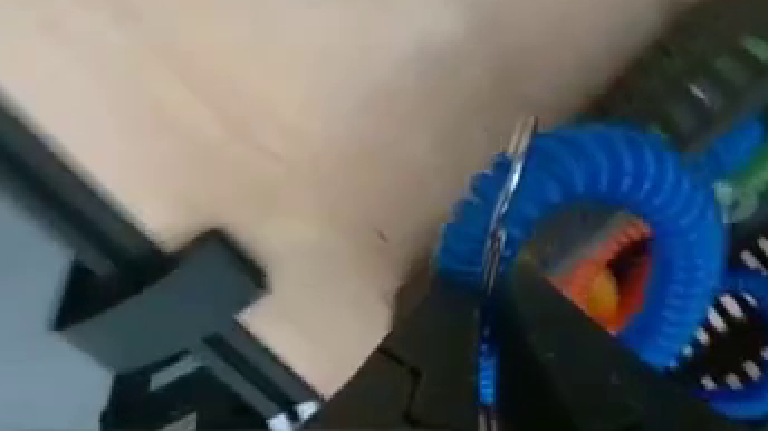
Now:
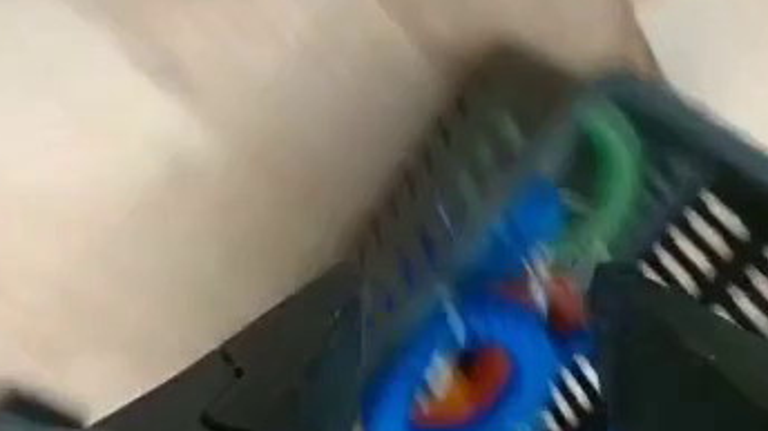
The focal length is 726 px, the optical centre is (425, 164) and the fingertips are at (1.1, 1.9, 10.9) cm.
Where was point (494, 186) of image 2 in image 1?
[745, 89]
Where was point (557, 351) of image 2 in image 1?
[721, 274]
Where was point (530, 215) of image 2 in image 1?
[734, 135]
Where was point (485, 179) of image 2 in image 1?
[732, 84]
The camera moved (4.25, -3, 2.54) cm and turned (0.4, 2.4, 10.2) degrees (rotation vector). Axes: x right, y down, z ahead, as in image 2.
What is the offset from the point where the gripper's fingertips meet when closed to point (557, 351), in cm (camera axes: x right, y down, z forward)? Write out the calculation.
Match in image 1: (721, 274)
Lens distortion: small
With the camera's turn undone = (721, 274) rotated by (-0.4, -2.4, -10.2) degrees = (701, 227)
Shift in x = 701 − 557 = 144 px
Pixels from centre = 701 − 425 = 276 px
Depth = (focal length × move right − pixels from centre × move ahead) ÷ shift = (726 × 4.25 − 276 × 2.54) ÷ 144 = (3085.5 − 701.04) ÷ 144 = 2384.46 ÷ 144 = 16.6 cm
Right of the camera = (x − centre x) × depth ÷ focal length = (557 − 425) × 16.6 ÷ 726 = 3.0 cm
Down from the camera = (y − centre y) × depth ÷ focal length = (351 − 164) × 16.6 ÷ 726 = 4.3 cm
Offset = (right, down, depth) − fingertips = (3.0, 4.3, 16.6) − (1.1, 1.9, 10.9) = (1.9, 2.4, 5.7) cm
Between the fingers? no
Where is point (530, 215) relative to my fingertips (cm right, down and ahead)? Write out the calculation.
Match in image 1: (734, 135)
Lens distortion: small
With the camera's turn undone = (734, 135) rotated by (-0.4, -2.4, -10.2) degrees = (689, 90)
Shift in x = 689 − 530 = 159 px
Pixels from centre = 689 − 425 = 264 px
Depth = (focal length × move right − pixels from centre × move ahead) ÷ shift = (726 × 4.25 − 264 × 2.54) ÷ 159 = (3085.5 − 670.56) ÷ 159 = 2414.94 ÷ 159 = 15.2 cm
Right of the camera = (x − centre x) × depth ÷ focal length = (530 − 425) × 15.2 ÷ 726 = 2.2 cm
Down from the camera = (y − centre y) × depth ÷ focal length = (215 − 164) × 15.2 ÷ 726 = 1.1 cm
Offset = (right, down, depth) − fingertips = (2.2, 1.1, 15.2) − (1.1, 1.9, 10.9) = (1.1, -0.8, 4.3) cm
Between the fingers? no
